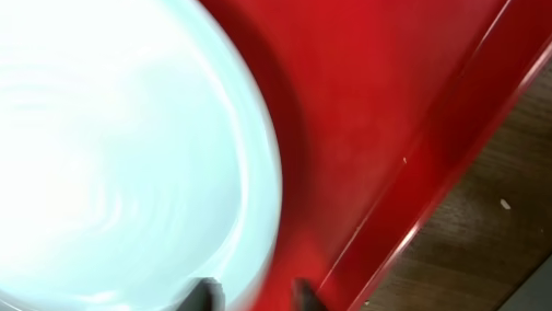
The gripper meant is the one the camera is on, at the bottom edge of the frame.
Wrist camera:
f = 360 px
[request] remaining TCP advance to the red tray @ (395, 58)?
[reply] 2.5 in.
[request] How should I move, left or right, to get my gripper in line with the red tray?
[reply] Right.
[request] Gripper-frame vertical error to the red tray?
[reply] 2.0 in up.
